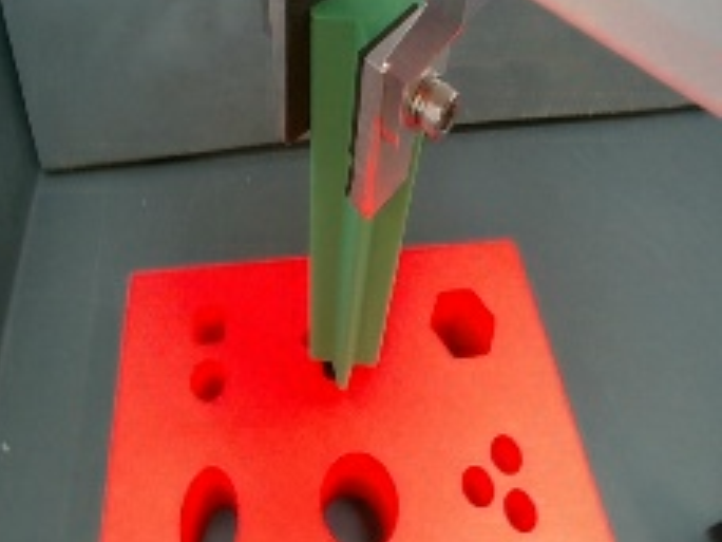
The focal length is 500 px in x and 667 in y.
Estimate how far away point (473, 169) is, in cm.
39.2
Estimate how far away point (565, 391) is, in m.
0.306
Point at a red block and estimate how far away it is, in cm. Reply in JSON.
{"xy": [463, 445], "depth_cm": 23.9}
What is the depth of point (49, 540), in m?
0.263
